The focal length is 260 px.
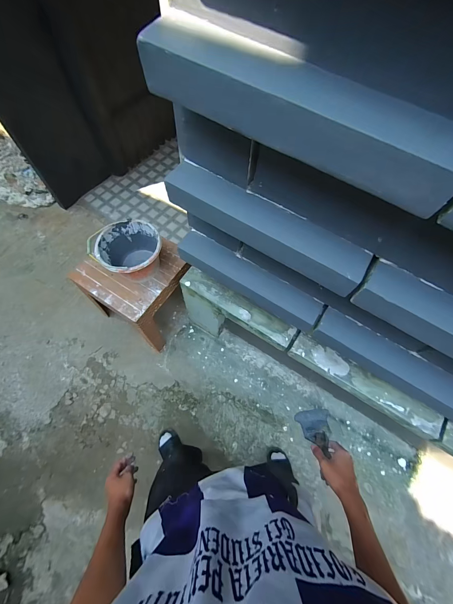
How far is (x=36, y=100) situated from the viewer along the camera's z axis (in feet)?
5.409

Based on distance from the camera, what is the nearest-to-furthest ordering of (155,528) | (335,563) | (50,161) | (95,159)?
1. (335,563)
2. (155,528)
3. (50,161)
4. (95,159)

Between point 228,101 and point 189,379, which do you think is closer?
point 228,101

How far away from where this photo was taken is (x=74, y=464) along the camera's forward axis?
134.7 centimetres

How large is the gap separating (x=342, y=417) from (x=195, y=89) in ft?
5.191

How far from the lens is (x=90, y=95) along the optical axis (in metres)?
1.799

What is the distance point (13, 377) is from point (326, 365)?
1.702 metres

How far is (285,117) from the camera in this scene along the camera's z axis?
391 millimetres

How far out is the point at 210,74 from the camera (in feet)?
1.293

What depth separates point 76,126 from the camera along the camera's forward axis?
6.340 ft

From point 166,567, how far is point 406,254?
867mm

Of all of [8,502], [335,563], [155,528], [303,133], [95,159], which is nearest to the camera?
[335,563]

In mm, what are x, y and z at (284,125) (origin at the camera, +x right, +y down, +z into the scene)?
(88, -267, 401)

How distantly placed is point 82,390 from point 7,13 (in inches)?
78.64

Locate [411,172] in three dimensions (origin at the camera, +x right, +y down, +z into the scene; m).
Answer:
(0.239, -0.167, 0.342)

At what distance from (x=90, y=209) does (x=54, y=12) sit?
42.68 inches

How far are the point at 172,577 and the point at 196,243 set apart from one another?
84.0 cm

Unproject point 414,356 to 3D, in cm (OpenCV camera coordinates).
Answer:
(57.3, 16.7, 80.6)

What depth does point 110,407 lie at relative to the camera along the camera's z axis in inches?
58.42

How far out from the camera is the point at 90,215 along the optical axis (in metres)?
2.051

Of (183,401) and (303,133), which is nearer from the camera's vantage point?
(303,133)

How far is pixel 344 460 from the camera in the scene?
58.0 cm
